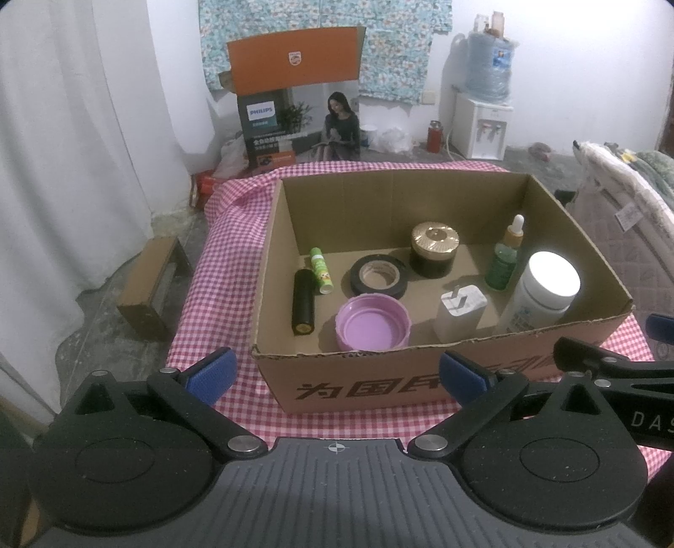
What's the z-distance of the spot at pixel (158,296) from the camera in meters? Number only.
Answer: 0.823
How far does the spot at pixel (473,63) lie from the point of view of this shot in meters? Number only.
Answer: 1.294
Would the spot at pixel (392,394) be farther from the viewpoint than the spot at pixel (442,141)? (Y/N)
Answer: N
